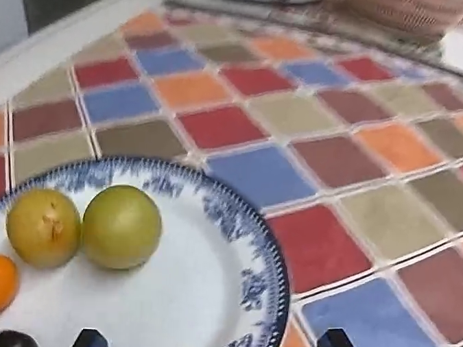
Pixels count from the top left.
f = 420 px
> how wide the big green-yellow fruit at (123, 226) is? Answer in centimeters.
4.5
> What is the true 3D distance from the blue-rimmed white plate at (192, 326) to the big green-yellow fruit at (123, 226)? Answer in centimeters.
6.7
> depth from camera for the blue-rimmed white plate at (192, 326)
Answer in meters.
0.231
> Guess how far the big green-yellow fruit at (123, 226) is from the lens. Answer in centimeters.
23.0
